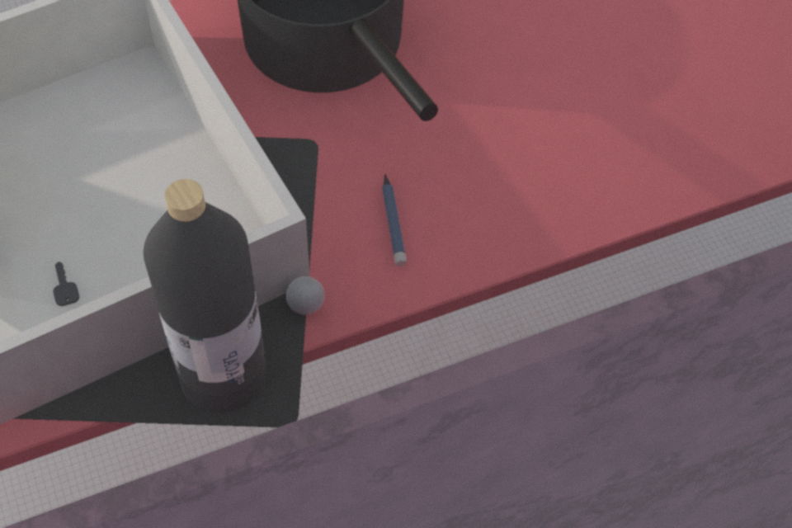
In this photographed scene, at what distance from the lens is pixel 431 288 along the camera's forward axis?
1.23 metres

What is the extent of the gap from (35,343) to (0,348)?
3.0cm

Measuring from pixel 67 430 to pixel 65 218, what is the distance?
252 mm

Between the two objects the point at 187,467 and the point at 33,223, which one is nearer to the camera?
the point at 187,467

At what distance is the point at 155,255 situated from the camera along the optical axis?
947mm

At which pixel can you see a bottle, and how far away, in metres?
(206, 300), 0.962 metres

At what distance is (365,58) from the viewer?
1.34 meters

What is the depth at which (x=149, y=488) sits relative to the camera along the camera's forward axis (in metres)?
0.74

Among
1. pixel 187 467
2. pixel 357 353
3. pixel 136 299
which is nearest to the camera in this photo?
pixel 187 467

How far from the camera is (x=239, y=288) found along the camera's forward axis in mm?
980

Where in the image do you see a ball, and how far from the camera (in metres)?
[305, 295], 1.178 metres

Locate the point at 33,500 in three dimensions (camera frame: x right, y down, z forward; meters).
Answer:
(-0.630, 0.411, 2.009)

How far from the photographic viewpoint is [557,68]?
4.593 ft

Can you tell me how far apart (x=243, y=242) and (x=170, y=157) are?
0.38 meters

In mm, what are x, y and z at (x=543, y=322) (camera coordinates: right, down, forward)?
(284, 112, 2227)

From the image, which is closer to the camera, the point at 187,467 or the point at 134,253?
the point at 187,467

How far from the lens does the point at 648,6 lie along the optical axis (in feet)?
4.79

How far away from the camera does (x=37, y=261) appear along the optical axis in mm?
1231

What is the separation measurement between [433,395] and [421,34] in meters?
0.74
